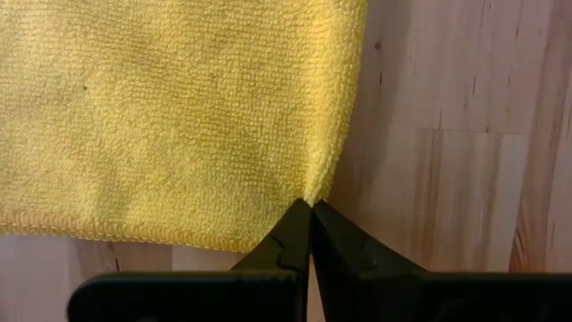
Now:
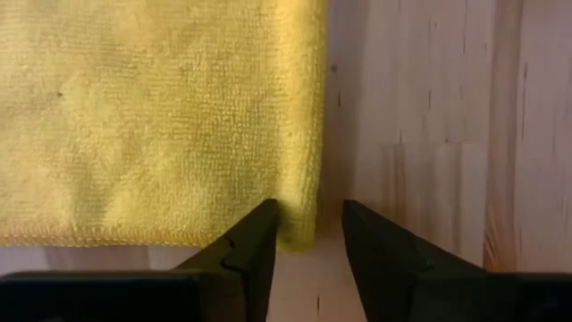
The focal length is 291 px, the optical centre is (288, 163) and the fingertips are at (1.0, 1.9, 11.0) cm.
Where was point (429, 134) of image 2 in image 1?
[470, 122]
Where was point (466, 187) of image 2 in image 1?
[502, 179]
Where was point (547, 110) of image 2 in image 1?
out of view
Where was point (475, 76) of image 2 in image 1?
[525, 63]
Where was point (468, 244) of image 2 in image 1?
[498, 239]
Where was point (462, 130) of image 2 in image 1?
[505, 119]
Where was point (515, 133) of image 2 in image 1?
[560, 126]
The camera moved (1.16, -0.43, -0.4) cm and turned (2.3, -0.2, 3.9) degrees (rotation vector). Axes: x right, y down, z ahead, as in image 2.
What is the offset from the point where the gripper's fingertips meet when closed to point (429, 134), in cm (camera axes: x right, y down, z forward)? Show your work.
In image 1: (470, 122)
Lens distortion: small
Without the rotation = (470, 122) rotated by (-2.3, 0.2, -3.9) degrees = (468, 122)
Shift in x = 468 - 429 = 39 px
Pixels from centre = 468 - 288 = 180 px
Depth = (focal length × move right - pixels from centre × move ahead) / shift = (291 × 1.16 - 180 × (-0.4)) / 39 = (337.56 - (-72)) / 39 = 409.56 / 39 = 10.5 cm
Right of the camera = (x - centre x) × depth / focal length = (429 - 288) × 10.5 / 291 = 5.1 cm
Down from the camera = (y - centre y) × depth / focal length = (134 - 163) × 10.5 / 291 = -1.0 cm
Offset = (right, down, depth) - fingertips = (5.1, -1.0, 10.5) - (1.0, 1.9, 11.0) = (4.1, -2.9, -0.5) cm
If I closed now, would that point be between the fingertips? no
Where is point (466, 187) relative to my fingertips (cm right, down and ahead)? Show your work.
In image 1: (502, 179)
Lens distortion: small
Without the rotation = (502, 179) rotated by (-2.3, 0.2, -3.9) degrees = (505, 176)
Shift in x = 505 - 466 = 39 px
Pixels from centre = 505 - 288 = 217 px
Depth = (focal length × move right - pixels from centre × move ahead) / shift = (291 × 1.16 - 217 × (-0.4)) / 39 = (337.56 - (-86.8)) / 39 = 424.36 / 39 = 10.9 cm
Right of the camera = (x - centre x) × depth / focal length = (466 - 288) × 10.9 / 291 = 6.7 cm
Down from the camera = (y - centre y) × depth / focal length = (187 - 163) × 10.9 / 291 = 0.9 cm
Offset = (right, down, depth) - fingertips = (6.7, 0.9, 10.9) - (1.0, 1.9, 11.0) = (5.7, -1.0, -0.1) cm
If I closed now, would that point be between the fingertips? no
